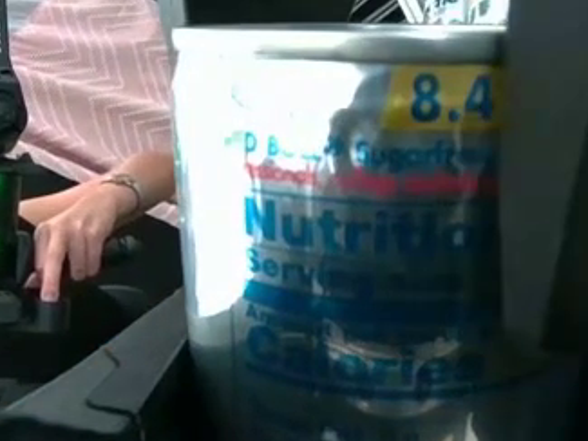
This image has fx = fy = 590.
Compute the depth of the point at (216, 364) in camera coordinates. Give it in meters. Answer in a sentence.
The depth is 0.072 m.
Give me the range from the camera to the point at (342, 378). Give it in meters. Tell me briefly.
About 0.064 m.
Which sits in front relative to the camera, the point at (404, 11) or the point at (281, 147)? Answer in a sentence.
The point at (281, 147) is in front.
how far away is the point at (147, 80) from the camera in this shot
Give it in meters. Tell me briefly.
Estimated at 2.208 m.
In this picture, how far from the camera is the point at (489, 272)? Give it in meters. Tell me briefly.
Maybe 0.060 m.
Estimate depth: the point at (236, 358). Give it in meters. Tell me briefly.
Looks like 0.069 m.
